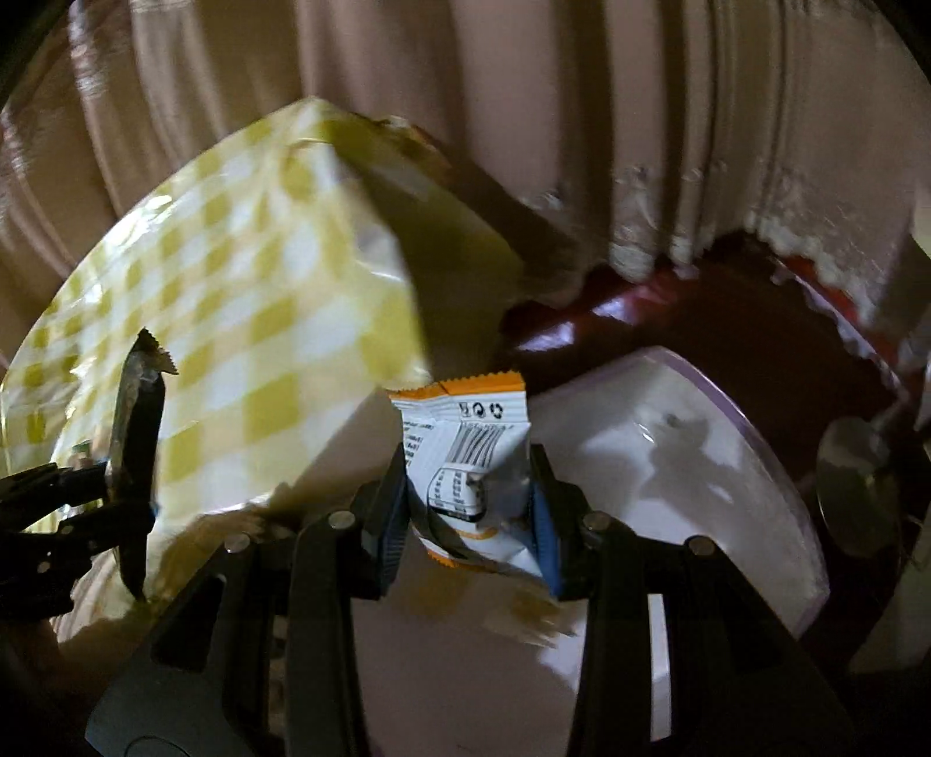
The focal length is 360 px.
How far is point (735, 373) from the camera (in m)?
0.878
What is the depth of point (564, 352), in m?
1.083
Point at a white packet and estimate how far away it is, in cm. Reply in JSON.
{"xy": [466, 430], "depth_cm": 9.8}
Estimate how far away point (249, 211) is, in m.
0.433
